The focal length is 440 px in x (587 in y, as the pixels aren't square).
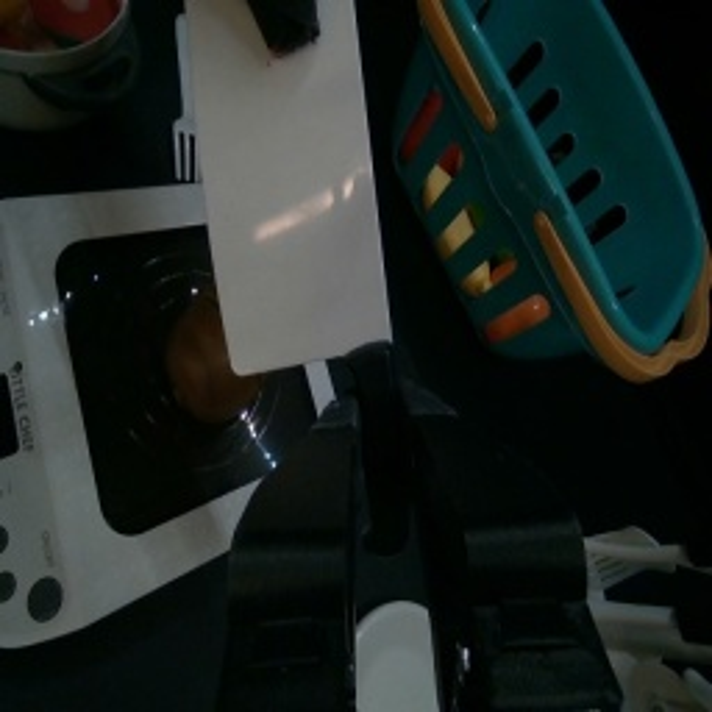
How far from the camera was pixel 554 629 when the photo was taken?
2.70 inches

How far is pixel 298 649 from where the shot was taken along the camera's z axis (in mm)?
68

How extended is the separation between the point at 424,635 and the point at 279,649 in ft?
0.728

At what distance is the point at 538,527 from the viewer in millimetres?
73

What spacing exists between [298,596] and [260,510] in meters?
0.014

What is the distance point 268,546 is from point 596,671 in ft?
0.171

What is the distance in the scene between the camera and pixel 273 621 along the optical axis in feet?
0.231

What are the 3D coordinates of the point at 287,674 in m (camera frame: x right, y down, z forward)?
(-0.011, 0.036, 0.066)

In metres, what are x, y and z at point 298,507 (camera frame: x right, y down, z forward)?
(-0.011, 0.021, 0.079)

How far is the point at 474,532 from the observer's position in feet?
0.238

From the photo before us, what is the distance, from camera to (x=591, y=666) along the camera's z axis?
65 millimetres

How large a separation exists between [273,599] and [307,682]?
0.011m

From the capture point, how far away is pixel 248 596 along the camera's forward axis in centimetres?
7.0

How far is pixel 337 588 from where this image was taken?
0.231ft

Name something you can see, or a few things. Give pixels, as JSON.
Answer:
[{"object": "white toy microwave", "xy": [115, 421]}, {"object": "blade", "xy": [282, 171]}]
